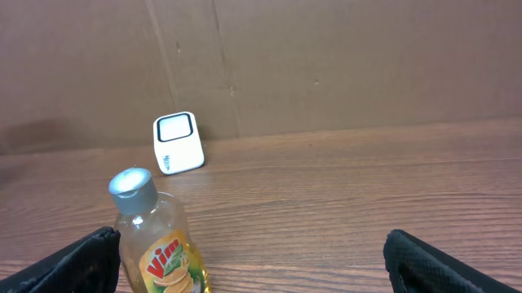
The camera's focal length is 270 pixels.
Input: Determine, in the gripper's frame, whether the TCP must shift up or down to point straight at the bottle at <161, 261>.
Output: down
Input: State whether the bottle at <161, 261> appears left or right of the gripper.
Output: left
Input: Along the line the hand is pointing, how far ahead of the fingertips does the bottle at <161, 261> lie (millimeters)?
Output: 83
